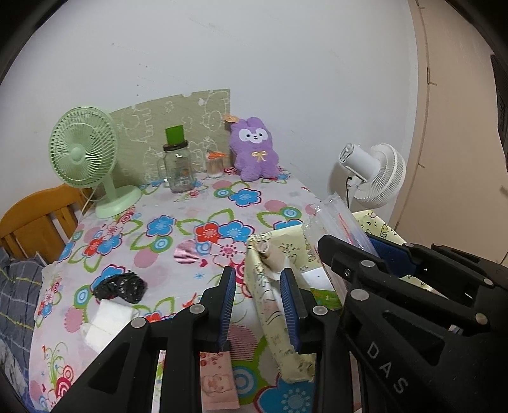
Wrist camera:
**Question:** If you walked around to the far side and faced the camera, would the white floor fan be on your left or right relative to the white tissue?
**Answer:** left

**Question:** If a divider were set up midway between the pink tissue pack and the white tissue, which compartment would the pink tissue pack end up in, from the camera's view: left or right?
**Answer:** right

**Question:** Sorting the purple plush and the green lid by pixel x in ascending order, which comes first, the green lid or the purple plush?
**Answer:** the green lid

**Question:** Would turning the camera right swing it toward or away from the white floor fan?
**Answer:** toward

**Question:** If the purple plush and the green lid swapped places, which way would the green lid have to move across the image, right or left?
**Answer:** right

